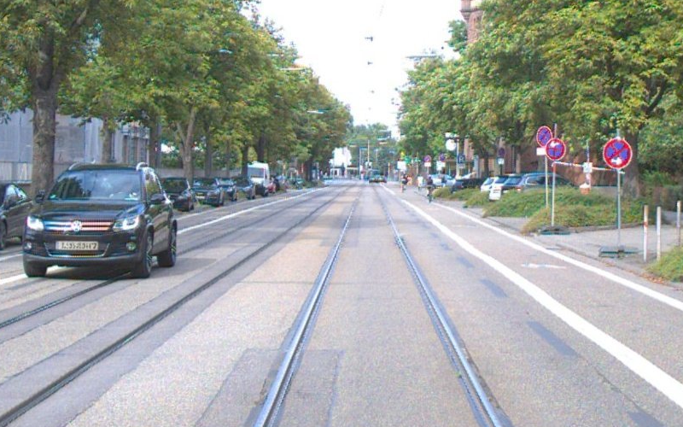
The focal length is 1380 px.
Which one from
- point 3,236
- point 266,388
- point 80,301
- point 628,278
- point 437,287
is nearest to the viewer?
point 266,388

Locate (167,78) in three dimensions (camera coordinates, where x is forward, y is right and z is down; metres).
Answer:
(54.94, -6.90, -5.15)

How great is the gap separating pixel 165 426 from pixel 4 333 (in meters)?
5.45

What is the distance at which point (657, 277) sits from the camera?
22.3 metres

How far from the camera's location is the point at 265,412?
8906 mm

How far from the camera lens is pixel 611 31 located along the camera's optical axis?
43.3 metres

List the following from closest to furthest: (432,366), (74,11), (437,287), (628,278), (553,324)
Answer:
(432,366), (553,324), (437,287), (628,278), (74,11)

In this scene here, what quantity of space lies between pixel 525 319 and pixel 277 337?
343 centimetres

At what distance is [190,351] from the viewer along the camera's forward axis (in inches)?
467

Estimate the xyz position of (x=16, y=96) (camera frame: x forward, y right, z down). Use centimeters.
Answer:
(4055, -951, -329)

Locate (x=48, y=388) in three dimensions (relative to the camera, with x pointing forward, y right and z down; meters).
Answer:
(9.92, -2.09, 1.19)

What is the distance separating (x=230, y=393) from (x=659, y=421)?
2.94 metres

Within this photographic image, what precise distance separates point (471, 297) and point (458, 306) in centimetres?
119

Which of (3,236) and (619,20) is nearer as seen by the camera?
(3,236)

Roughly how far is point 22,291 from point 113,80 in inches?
1114

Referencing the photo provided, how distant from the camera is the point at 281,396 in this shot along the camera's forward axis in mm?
9494

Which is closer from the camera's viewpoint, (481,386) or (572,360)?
(481,386)

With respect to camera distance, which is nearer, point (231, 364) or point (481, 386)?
point (481, 386)

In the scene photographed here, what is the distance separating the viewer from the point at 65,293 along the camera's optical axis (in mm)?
17861

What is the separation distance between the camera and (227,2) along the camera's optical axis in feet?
210

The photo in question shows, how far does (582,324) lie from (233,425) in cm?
710

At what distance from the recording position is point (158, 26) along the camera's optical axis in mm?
45274

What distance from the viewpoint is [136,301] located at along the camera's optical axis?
16632 mm
